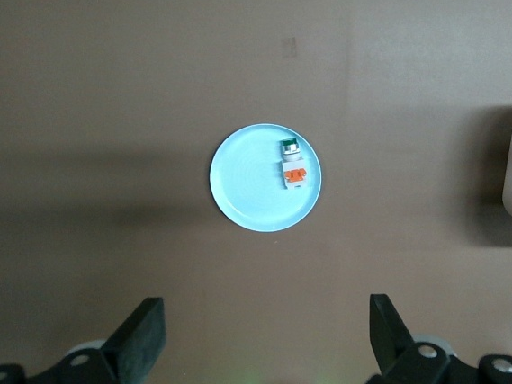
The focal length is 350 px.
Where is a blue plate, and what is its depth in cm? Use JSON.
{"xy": [250, 194], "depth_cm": 59.5}
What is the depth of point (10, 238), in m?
0.602
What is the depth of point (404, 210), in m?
0.614
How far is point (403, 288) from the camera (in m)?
0.647
